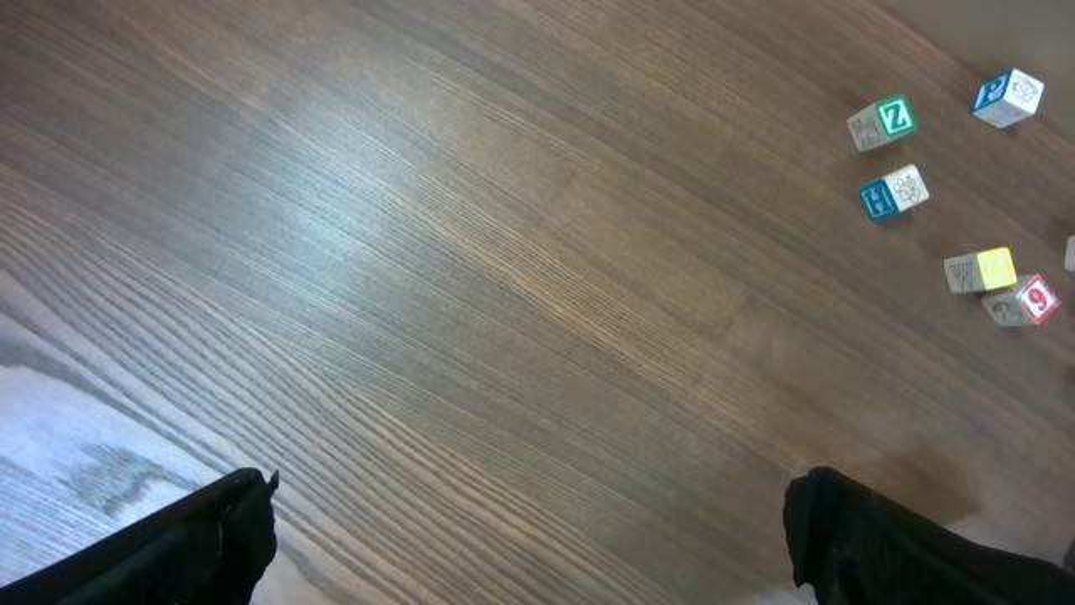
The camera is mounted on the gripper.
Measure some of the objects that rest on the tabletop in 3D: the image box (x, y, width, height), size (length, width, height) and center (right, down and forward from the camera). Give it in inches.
1. wooden alphabet block: [860, 165, 69, 57], [1.4, 1.2, 1.2], [11.2, -3.4, 17.2] in
2. wooden alphabet block: [944, 247, 74, 47], [1.2, 1.2, 1.3], [14.1, -1.0, 17.3] in
3. wooden alphabet block: [848, 96, 69, 55], [1.3, 1.2, 1.2], [11.0, -5.7, 17.4] in

